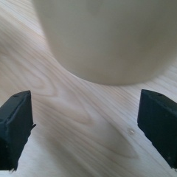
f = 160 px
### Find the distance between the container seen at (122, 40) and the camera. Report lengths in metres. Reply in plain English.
Depth: 0.092 m.

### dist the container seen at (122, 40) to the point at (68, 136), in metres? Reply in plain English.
They're about 0.076 m apart.

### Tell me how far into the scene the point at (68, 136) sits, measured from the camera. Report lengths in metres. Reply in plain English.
0.117 m, roughly.

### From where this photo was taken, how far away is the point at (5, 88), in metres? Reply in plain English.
Approximately 0.133 m.

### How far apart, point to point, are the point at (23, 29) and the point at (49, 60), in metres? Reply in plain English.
0.053 m or so.

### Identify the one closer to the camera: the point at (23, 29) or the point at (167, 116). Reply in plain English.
The nearer one is the point at (167, 116).

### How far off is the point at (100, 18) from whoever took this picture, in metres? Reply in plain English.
It's about 0.082 m away.

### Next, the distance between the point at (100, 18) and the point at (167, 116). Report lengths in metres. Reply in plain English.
About 0.057 m.

